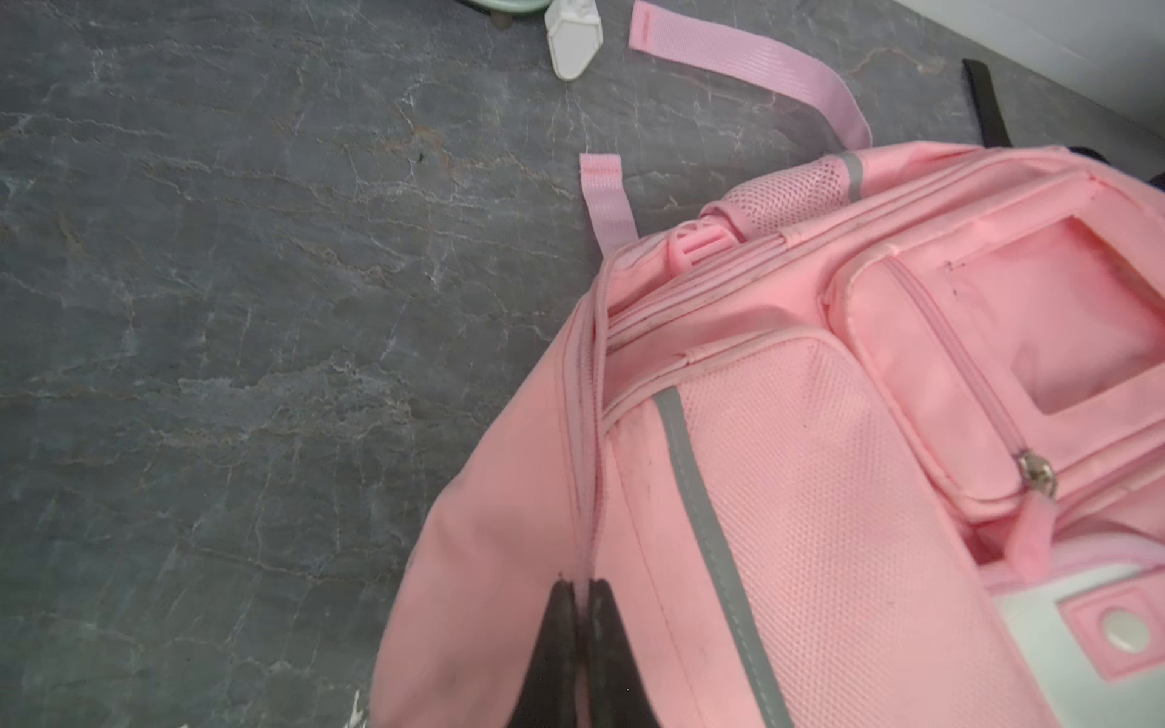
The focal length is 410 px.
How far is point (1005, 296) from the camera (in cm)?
20.4
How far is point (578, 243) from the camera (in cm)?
23.3
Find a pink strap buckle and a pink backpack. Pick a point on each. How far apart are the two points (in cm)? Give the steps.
Pink strap buckle: pixel (701, 238), depth ≈ 18.4 cm
Pink backpack: pixel (827, 435), depth ≈ 14.3 cm
Offset in the image plane ≈ 8.3 cm
Depth offset = 18.4 - 14.3 = 4.1 cm
Distance = √(offset in the image plane² + depth offset²) = √(8.3² + 4.1²) = 9.3 cm
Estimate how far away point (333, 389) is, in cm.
19.0
